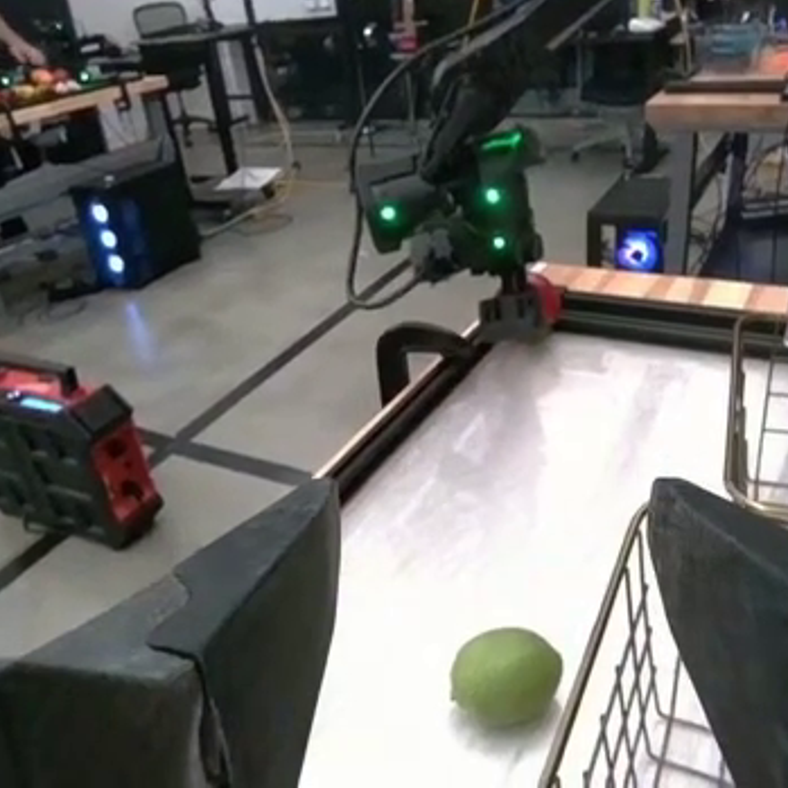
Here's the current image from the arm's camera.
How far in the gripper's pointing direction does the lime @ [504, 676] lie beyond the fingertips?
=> approx. 21.1 cm
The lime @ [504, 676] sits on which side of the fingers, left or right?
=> right
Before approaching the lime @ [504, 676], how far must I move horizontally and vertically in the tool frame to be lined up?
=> right 3.0 cm, then down 21.6 cm
